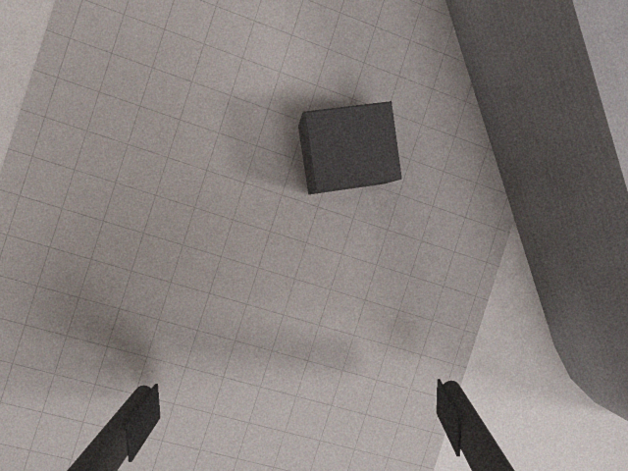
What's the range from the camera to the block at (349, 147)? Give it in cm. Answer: 15.7 cm
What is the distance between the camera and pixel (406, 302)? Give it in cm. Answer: 18.8 cm
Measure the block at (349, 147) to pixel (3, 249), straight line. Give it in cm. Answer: 13.9 cm
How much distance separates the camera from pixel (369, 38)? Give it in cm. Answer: 18.2 cm
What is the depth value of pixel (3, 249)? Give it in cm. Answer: 17.0 cm
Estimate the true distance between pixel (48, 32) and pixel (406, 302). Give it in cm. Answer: 18.0 cm
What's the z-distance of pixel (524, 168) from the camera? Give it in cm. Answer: 17.2 cm
